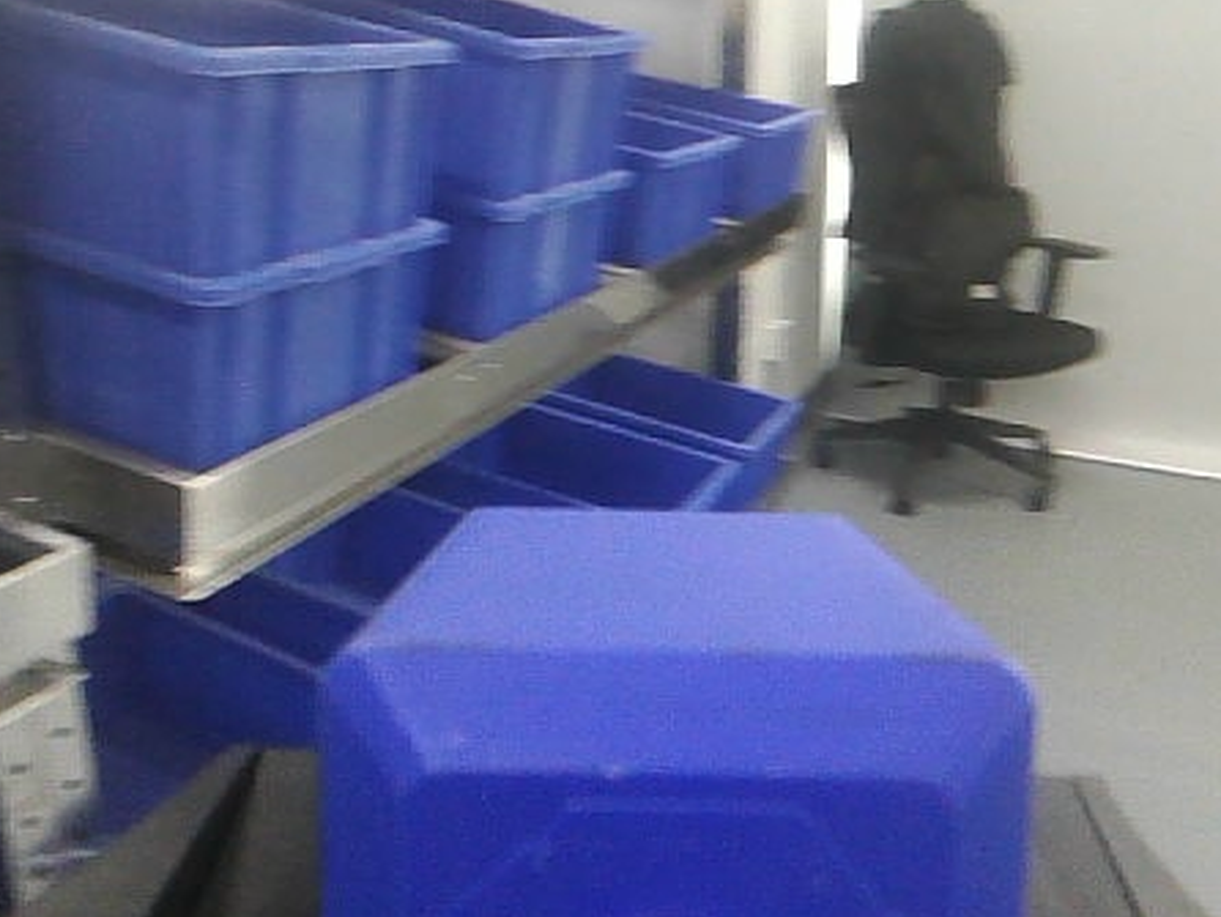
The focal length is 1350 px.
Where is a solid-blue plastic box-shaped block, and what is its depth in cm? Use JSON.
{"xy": [680, 734], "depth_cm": 7.9}
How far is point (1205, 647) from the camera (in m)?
2.91
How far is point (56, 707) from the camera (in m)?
0.88
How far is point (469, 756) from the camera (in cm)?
7.6
